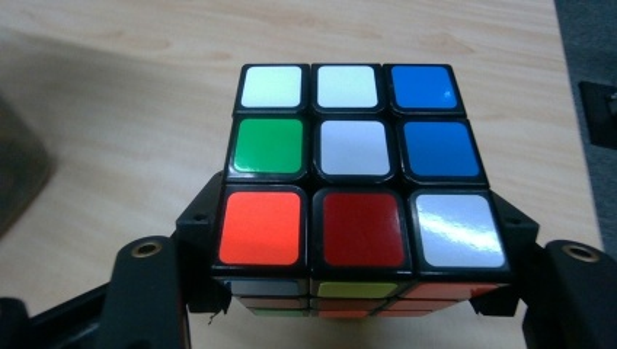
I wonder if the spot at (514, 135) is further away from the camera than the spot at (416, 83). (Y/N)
Y
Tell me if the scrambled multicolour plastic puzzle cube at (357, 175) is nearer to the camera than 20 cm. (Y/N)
Y
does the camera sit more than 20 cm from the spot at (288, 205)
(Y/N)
N
